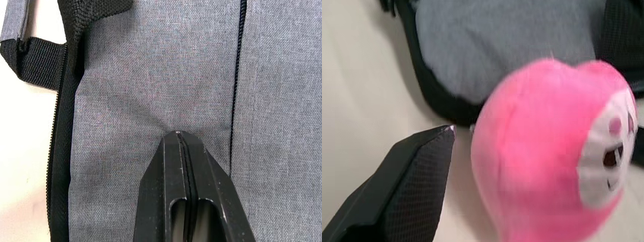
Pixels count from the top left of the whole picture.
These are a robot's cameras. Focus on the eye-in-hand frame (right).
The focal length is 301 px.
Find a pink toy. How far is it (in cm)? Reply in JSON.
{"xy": [552, 159], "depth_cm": 10.7}
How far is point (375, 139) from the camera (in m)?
0.136
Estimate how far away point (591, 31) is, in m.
0.179
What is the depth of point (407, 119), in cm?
14.4
